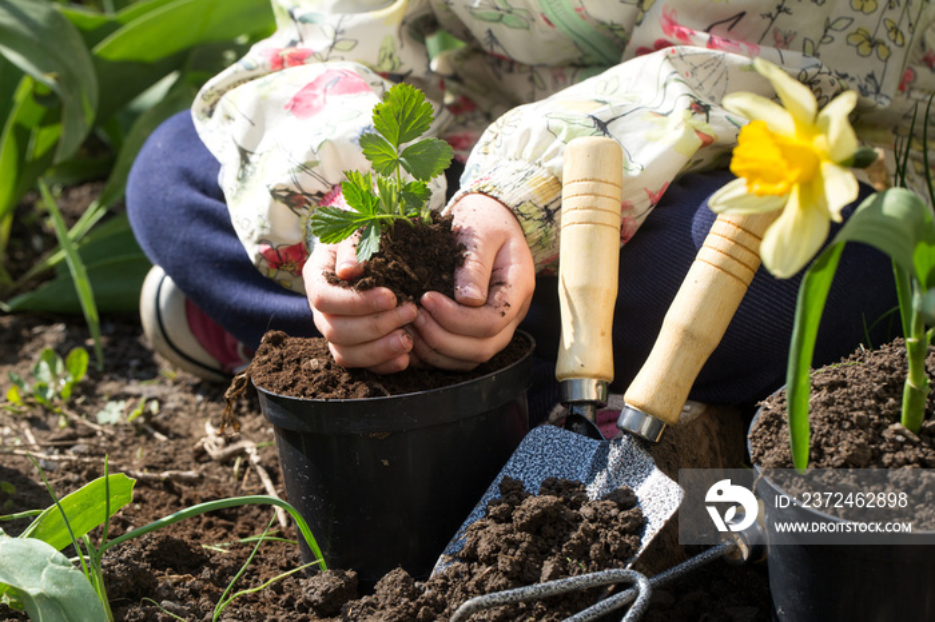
Q: need distance the cultivator wooden handle seen at (588, 259) to the jacket sleeve seen at (627, 114)
A: 10.1 centimeters
Q: How long do you think the cultivator wooden handle seen at (588, 259) is?
A: 11.3 centimeters
Q: I need the width of the cultivator wooden handle seen at (588, 259).
A: 2.7 centimeters
